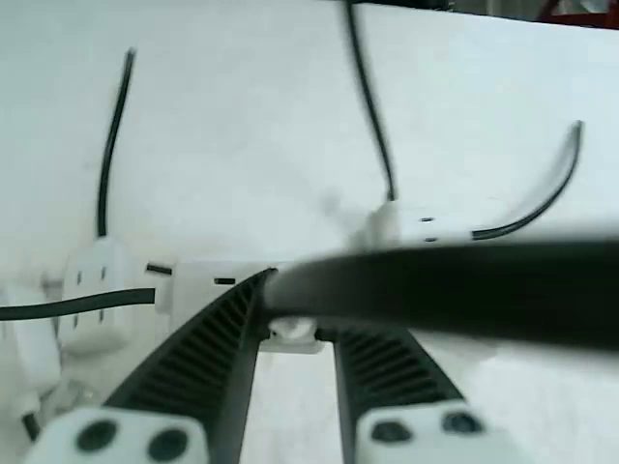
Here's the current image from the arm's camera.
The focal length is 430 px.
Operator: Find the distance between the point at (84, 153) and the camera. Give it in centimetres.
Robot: 27.4 centimetres
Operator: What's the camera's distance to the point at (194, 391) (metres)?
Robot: 0.086 metres
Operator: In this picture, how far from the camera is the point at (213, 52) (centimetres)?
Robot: 31.3 centimetres
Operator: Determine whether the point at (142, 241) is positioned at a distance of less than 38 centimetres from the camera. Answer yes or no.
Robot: Yes
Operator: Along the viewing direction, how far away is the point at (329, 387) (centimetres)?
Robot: 21.3 centimetres
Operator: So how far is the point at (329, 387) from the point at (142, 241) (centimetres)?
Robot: 13.1 centimetres
